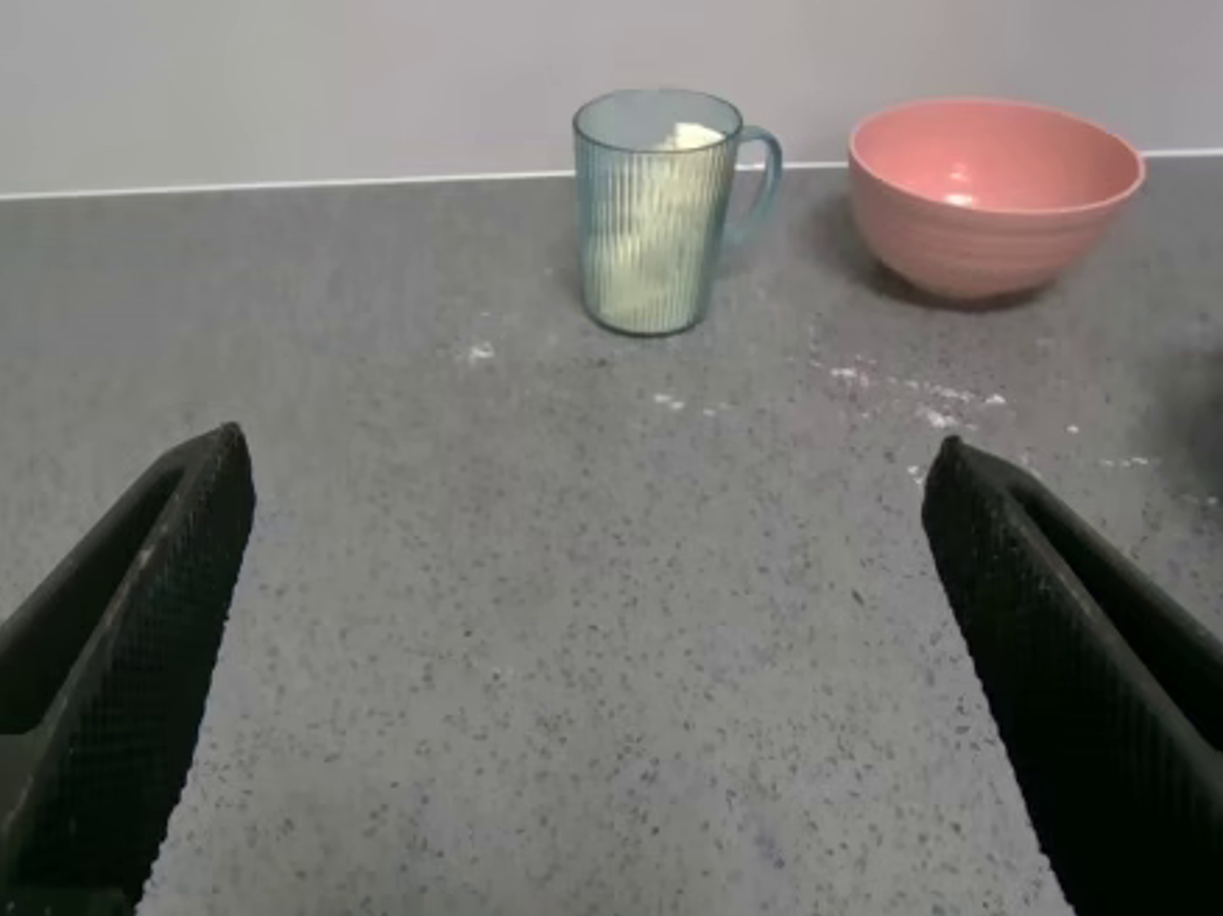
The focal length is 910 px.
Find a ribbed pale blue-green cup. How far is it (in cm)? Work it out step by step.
Position in the image: (671, 241)
Endpoints: (677, 90), (677, 330)
Size in the image = 330 - 90 = 240 px
Physical size ≈ 12.5 cm
Depth = focal length · physical size / size in the image = 910 · 12.5 / 240 = 47.4 cm
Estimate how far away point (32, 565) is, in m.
0.40
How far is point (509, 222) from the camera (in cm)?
60.7
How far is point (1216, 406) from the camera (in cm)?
42.9
